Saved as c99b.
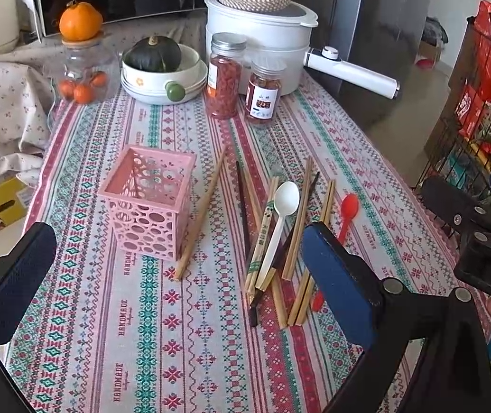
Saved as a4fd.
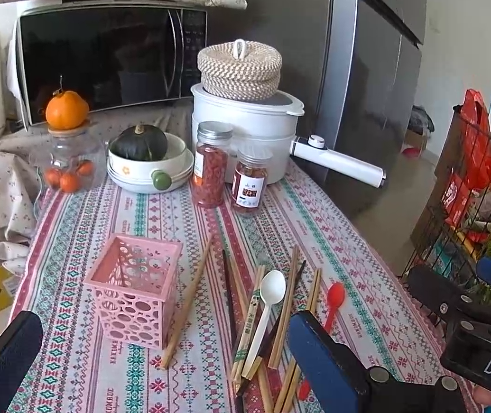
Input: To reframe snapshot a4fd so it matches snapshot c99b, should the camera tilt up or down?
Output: Down.
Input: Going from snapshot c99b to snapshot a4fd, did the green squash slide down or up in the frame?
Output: Down.
